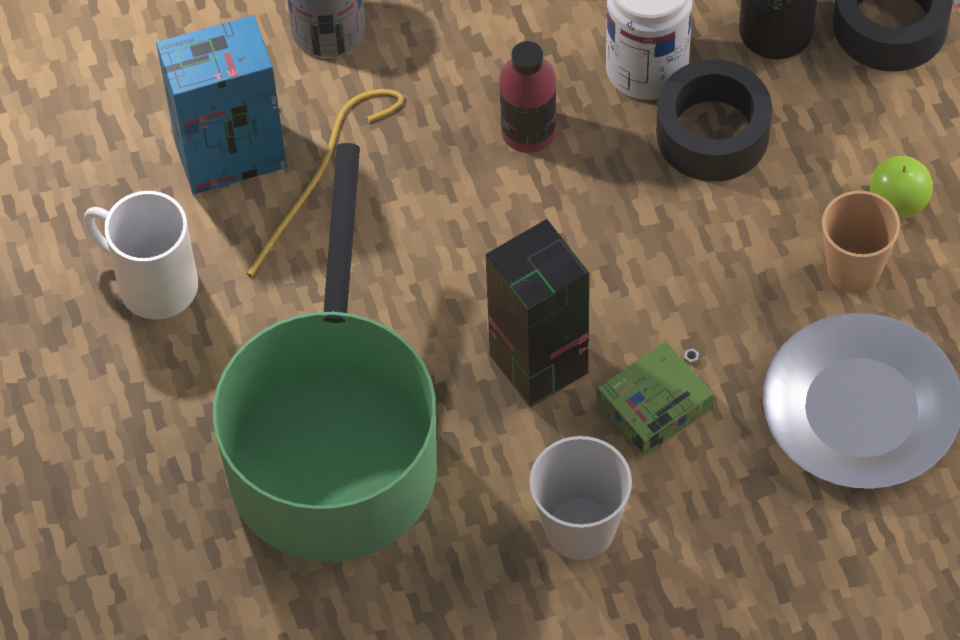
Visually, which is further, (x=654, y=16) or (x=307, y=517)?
(x=654, y=16)

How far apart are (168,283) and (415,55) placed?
376mm

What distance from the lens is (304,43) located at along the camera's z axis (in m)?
3.213

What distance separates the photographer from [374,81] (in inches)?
126.46

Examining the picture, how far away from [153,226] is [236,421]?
0.216 meters

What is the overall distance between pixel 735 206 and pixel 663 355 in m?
0.198

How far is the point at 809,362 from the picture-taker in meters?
3.033

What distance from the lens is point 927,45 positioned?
3.180m

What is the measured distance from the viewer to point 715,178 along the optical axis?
3140 millimetres

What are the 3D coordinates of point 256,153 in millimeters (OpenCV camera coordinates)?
(-215, -161, 3125)

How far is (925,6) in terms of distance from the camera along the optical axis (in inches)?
127.16

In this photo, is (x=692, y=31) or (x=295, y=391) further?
(x=692, y=31)

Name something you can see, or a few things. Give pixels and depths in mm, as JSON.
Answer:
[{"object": "pot", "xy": [328, 418], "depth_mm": 3022}, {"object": "box", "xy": [538, 312], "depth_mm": 2882}]

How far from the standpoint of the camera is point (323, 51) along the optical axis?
3212 millimetres

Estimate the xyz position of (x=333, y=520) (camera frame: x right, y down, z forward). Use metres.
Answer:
(-0.130, 0.178, 2.875)

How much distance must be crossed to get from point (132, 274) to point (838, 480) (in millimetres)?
680

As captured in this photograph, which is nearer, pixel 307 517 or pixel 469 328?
pixel 307 517

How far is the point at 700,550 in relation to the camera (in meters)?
2.950
